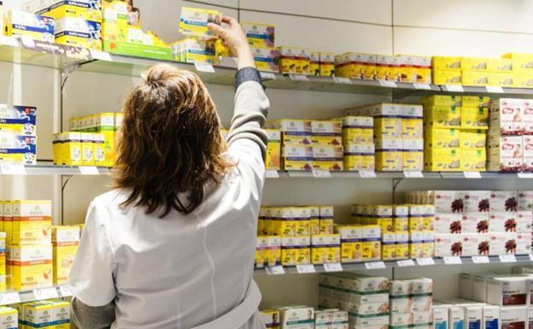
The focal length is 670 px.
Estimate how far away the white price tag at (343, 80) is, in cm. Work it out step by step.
Endpoints: (333, 79), (351, 81)
Real size ≈ 11.7 cm
Size in pixels = sqrt((351 - 333)^2 + (81 - 79)^2) = 18 px
Depth = focal length * real size / size in pixels = 670 * 11.7 / 18 = 435.5 cm
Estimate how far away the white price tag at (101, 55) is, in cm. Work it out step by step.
Endpoints: (90, 54), (111, 57)
Real size ≈ 10.8 cm
Size in pixels = sqrt((111 - 90)^2 + (57 - 54)^2) = 21 px
Depth = focal length * real size / size in pixels = 670 * 10.8 / 21 = 344.6 cm
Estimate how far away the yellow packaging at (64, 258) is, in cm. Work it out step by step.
Endpoints: (60, 225), (60, 284)
Real size ≈ 29.6 cm
Size in pixels = 284 - 225 = 59 px
Depth = focal length * real size / size in pixels = 670 * 29.6 / 59 = 336.1 cm
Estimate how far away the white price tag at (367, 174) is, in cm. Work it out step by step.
Endpoints: (358, 173), (375, 173)
Real size ≈ 11.1 cm
Size in pixels = 375 - 358 = 17 px
Depth = focal length * real size / size in pixels = 670 * 11.1 / 17 = 437.5 cm
